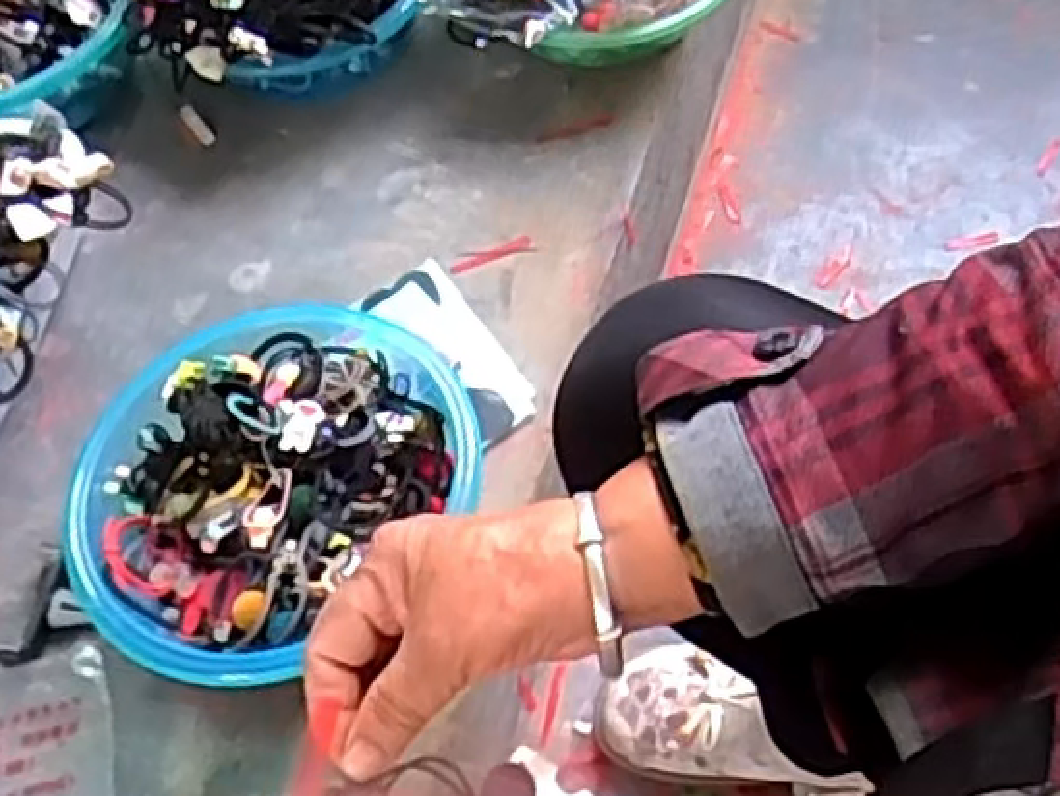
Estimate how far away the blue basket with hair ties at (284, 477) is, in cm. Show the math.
Edge pixels: (104, 645), (420, 339)
Physical span ≈ 25.9 cm
Span in the image = √((420 - 104)² + (645 - 339)²) = 440 px
Focal length ≈ 1190 px
Distance from the camera = focal length × physical span / span in the image = 1190 × 25.9 / 440 = 70.0 cm
